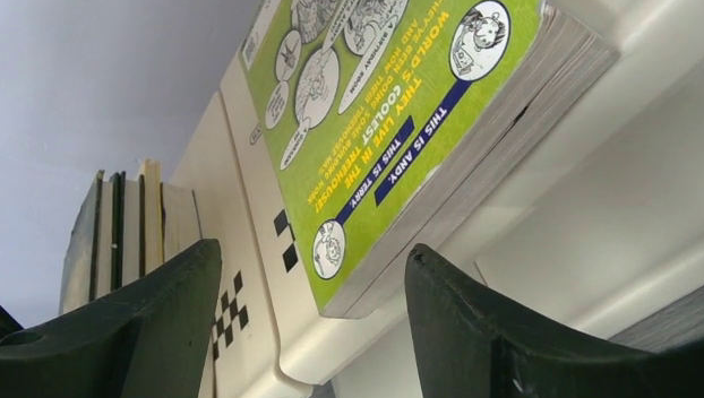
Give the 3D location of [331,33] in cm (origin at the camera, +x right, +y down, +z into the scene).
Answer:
(-0.9, -7.1, 20.9)

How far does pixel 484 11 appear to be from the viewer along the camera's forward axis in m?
0.137

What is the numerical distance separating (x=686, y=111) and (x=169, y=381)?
335mm

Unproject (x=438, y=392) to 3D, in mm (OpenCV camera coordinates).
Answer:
(19, 43, 110)

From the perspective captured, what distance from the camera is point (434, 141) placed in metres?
0.147

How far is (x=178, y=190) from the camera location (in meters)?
0.394

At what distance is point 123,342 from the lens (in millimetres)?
76

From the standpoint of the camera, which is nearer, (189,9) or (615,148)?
(615,148)

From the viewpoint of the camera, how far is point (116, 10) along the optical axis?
0.442 metres

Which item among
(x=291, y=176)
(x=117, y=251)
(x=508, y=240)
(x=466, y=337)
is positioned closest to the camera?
(x=466, y=337)

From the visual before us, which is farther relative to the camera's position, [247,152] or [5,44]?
[5,44]

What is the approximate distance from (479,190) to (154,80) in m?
0.449

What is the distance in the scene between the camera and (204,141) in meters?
0.401

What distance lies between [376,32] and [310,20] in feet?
0.202

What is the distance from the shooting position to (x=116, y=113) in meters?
0.523

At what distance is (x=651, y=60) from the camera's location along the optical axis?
0.450 feet

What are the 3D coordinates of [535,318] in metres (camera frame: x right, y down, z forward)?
(0.033, 0.022, 0.091)

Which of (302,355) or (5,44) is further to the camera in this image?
(5,44)

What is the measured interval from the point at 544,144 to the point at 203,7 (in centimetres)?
41.0

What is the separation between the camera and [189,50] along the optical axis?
19.36 inches

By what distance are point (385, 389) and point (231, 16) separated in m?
0.397

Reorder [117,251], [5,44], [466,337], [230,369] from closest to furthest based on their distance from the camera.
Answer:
[466,337] → [230,369] → [117,251] → [5,44]

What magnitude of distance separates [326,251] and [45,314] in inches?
30.05
